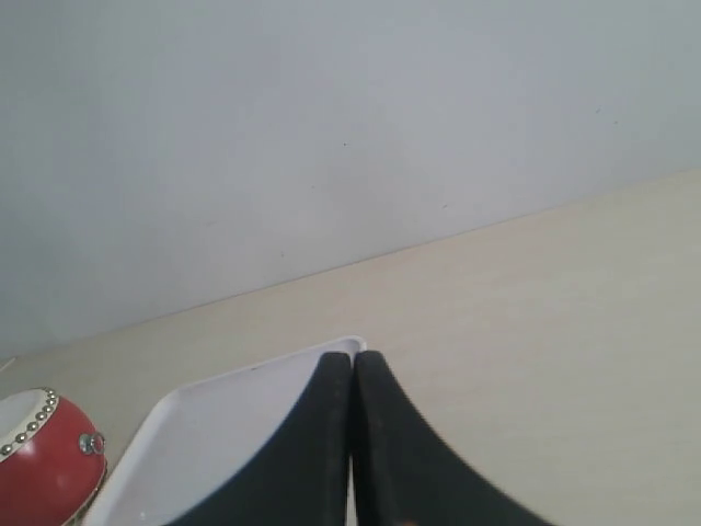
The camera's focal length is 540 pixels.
What's the depth of the point at 175,60 in this frame?
A. 33 centimetres
B. 65 centimetres
B.
Camera-to-point at 661,450 range?
A. 56 centimetres
B. 32 centimetres
B.
Would you say the point at 397,125 is behind the point at 90,264, depth-wise, from the camera's view?
A. No
B. Yes
A.
